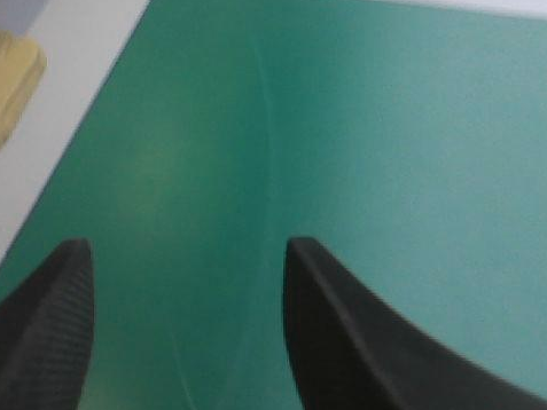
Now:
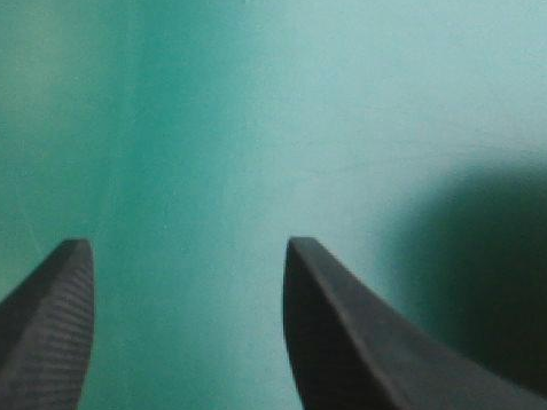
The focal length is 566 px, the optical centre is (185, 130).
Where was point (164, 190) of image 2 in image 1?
hidden
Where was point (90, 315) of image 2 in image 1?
on the gripper
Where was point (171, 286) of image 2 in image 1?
out of view
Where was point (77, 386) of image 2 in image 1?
on the gripper
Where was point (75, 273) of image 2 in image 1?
on the gripper
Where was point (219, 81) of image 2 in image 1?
hidden
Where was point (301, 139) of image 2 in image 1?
hidden
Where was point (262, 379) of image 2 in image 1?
out of view
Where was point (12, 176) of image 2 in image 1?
[168, 331]
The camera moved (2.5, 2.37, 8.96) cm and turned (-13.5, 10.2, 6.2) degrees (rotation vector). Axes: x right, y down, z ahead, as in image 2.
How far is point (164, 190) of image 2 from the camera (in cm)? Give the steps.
In image 1: hidden, so can't triangulate
Depth by eye ≈ 32.3 cm
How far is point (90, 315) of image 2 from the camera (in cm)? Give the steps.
In image 1: it moves with the camera, so can't triangulate
Depth by eye ≈ 11.6 cm
